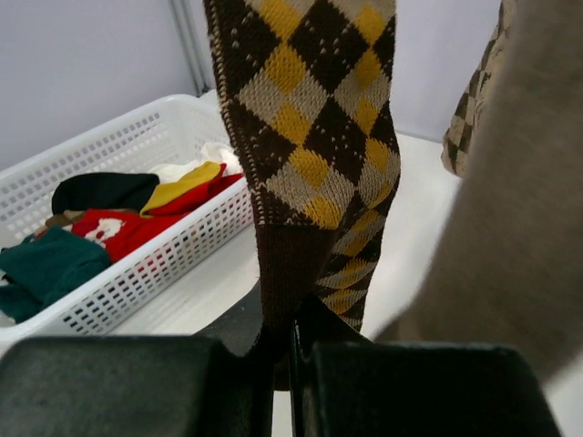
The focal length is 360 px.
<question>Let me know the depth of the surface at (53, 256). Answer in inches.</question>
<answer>approximately 14.9 inches</answer>
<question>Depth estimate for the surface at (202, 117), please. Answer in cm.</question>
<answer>approximately 52.2 centimetres</answer>
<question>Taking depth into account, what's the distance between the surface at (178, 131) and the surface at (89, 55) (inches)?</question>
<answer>approximately 9.6 inches</answer>
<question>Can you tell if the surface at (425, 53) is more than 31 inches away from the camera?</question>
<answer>no</answer>
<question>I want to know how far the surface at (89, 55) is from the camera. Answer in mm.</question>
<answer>approximately 624 millimetres</answer>
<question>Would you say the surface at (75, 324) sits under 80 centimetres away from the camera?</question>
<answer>yes</answer>
